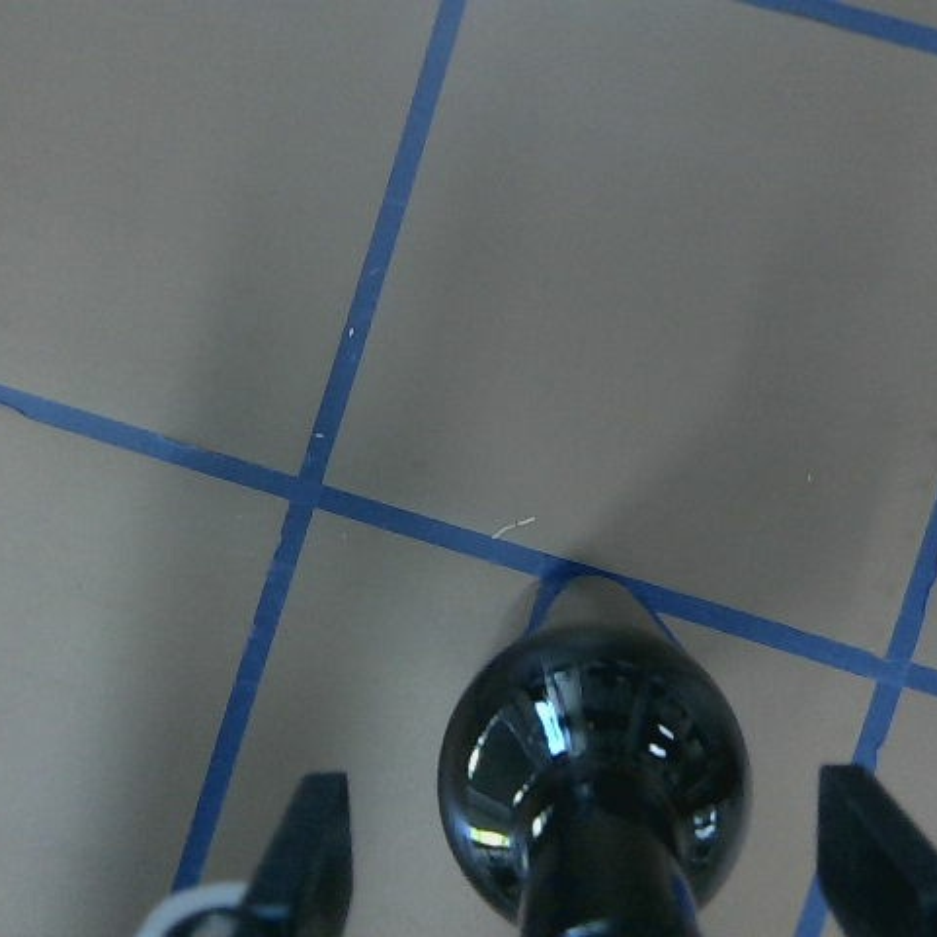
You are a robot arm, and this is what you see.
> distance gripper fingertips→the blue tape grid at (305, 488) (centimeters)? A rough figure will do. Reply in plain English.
Approximately 23 cm.
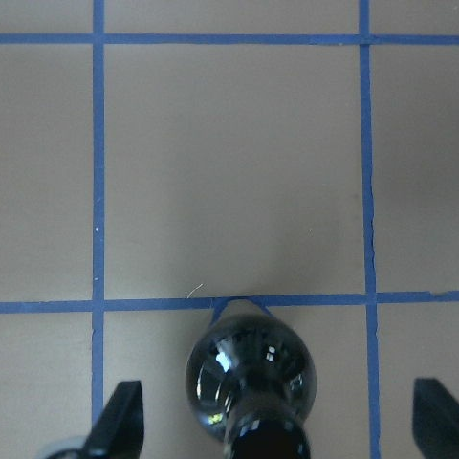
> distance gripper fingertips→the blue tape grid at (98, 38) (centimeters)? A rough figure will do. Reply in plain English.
Approximately 36 cm.
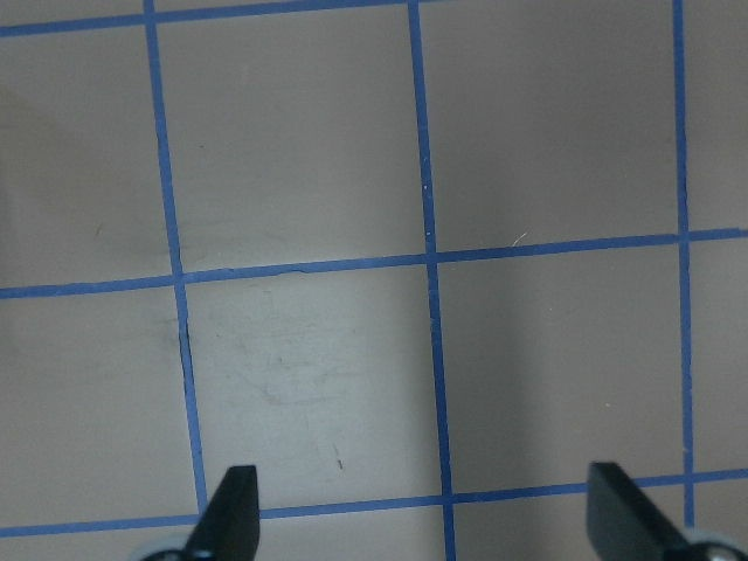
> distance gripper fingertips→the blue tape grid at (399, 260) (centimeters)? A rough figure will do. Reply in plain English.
Approximately 36 cm.
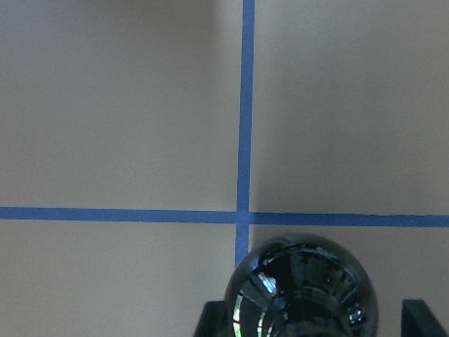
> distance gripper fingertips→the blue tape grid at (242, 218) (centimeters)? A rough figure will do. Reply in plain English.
Approximately 21 cm.
